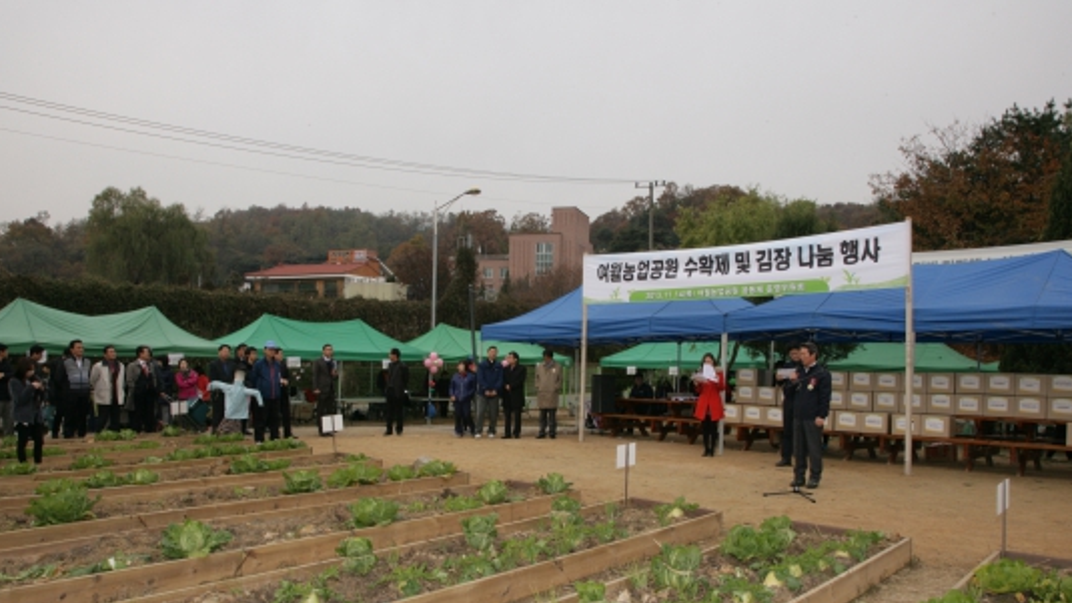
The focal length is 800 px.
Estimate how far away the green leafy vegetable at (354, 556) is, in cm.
553.3
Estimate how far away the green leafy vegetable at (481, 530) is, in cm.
625.4
